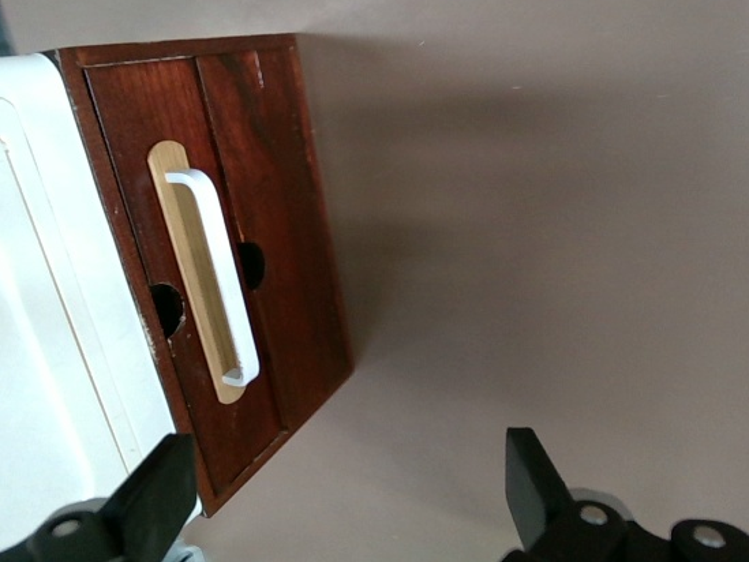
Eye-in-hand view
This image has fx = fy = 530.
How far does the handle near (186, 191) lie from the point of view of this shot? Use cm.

Approx. 36.8 cm.

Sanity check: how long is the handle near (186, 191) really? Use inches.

Approx. 7.4 in.

